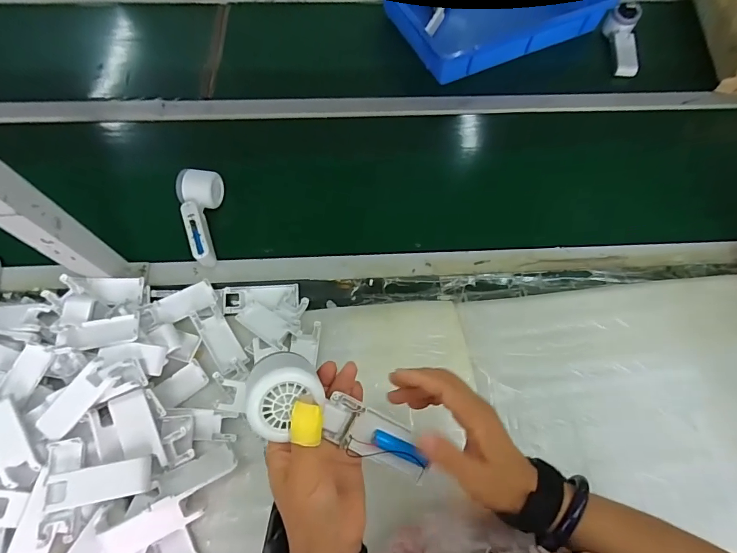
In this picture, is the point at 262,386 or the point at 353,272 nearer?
the point at 262,386

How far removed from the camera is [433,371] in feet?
1.134

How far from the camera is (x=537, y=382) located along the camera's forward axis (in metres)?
0.542

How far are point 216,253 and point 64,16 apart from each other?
92.1 centimetres

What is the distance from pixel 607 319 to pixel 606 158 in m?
0.536

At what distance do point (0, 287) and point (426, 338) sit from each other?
643 mm

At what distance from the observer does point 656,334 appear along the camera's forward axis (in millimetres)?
568

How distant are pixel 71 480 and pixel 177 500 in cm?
11.5

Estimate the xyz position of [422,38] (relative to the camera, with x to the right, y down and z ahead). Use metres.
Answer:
(0.107, -0.464, 0.797)

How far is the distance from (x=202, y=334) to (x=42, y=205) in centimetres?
23.2

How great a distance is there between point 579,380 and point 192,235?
1.972 ft

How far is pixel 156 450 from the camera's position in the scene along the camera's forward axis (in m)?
0.488

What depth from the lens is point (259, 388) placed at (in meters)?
0.294

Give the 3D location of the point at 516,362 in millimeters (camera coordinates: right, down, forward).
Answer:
(208, 121, 548)

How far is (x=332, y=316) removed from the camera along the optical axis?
59.4 cm

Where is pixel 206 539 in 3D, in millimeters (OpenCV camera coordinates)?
(-189, 310, 472)

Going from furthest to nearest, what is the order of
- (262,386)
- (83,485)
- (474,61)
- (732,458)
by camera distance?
1. (474,61)
2. (732,458)
3. (83,485)
4. (262,386)

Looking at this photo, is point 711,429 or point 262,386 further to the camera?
point 711,429

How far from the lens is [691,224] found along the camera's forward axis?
2.743ft

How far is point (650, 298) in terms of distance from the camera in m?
0.589

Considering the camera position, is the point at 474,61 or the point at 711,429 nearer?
the point at 711,429

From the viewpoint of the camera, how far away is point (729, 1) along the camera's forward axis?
78.2 centimetres

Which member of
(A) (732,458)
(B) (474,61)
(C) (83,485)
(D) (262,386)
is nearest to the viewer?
(D) (262,386)
